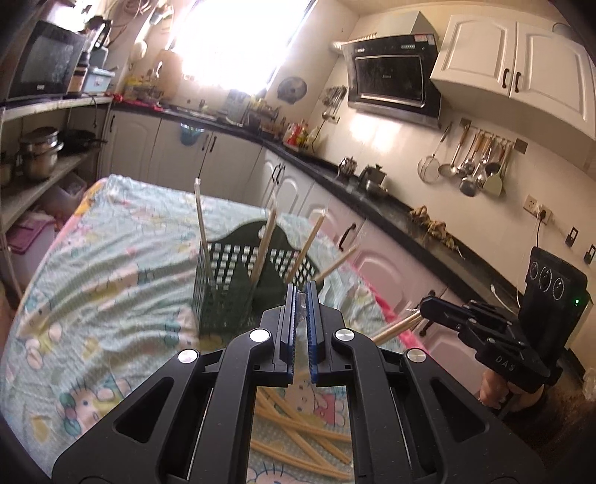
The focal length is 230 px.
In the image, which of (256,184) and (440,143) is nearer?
(440,143)

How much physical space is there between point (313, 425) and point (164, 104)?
220.5cm

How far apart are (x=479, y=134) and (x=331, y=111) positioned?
1.430m

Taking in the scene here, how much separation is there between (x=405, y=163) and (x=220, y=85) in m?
1.766

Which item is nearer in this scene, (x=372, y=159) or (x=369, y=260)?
(x=369, y=260)

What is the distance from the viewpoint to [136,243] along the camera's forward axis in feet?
1.230

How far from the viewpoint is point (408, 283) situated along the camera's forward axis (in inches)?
24.91

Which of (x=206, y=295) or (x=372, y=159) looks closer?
(x=206, y=295)

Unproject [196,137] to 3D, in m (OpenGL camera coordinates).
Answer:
(-0.694, 0.691, -1.369)

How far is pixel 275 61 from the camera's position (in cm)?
184.7

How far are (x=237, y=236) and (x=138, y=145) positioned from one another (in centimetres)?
155.2

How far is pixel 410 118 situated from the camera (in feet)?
3.859

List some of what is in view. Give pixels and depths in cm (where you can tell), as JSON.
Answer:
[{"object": "pale green cartoon-print cloth", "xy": [93, 279]}, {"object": "dark counter", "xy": [391, 208]}, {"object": "dark green slotted utensil basket", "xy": [231, 298], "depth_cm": 27.3}]

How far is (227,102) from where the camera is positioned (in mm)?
1831

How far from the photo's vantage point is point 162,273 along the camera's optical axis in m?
0.349

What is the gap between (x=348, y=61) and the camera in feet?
4.608

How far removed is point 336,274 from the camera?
599 millimetres

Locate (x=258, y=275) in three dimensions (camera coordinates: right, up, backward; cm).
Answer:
(-4.8, -4.7, -27.7)
